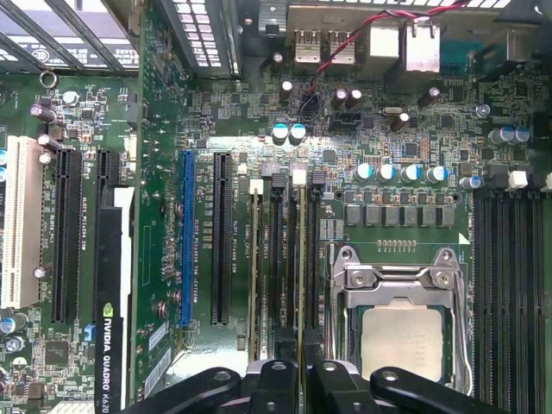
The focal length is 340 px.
The real-world distance between point (x=459, y=113) and the square metal-framed processor socket at (x=401, y=331) is approximately 13 cm.
The camera depth at point (x=65, y=390) is 18 cm.
Along the camera's viewing axis, point (x=426, y=247) is 19 cm out.
By my estimate, the square metal-framed processor socket at (x=401, y=331) is 18 cm from the camera.
The segment joining point (x=516, y=100) and point (x=347, y=78) has a length of 10 cm.
For point (x=432, y=41) versus point (x=459, y=113), closer to the camera is point (x=432, y=41).
